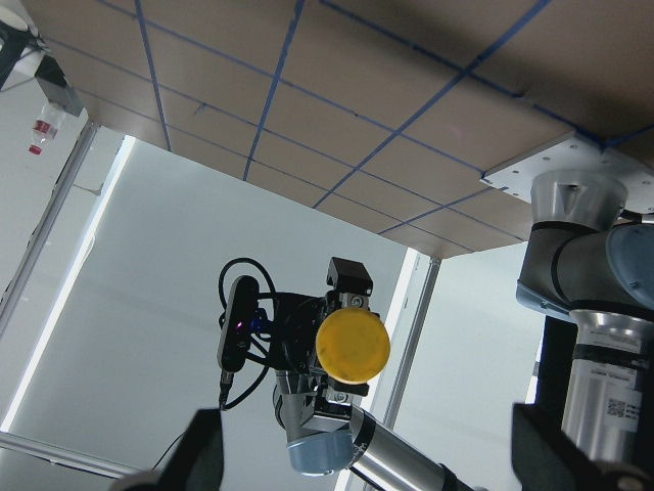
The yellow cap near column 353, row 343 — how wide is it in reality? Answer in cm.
roughly 4.5cm
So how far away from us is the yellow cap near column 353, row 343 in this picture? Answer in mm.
roughly 286mm
